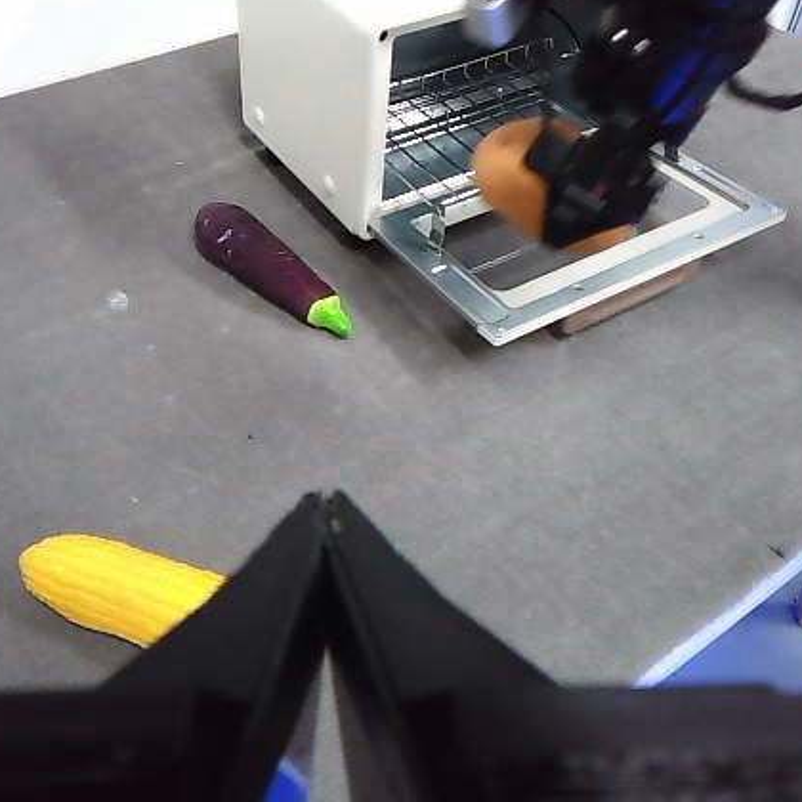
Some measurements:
Up/down to aim the gripper at the yellow corn cob located at column 109, row 581 (camera frame) = down
L/R offset from the gripper to the yellow corn cob located at column 109, row 581 = left 11.2cm
the yellow corn cob located at column 109, row 581 forward distance from tips along the approach axis = 27.4cm
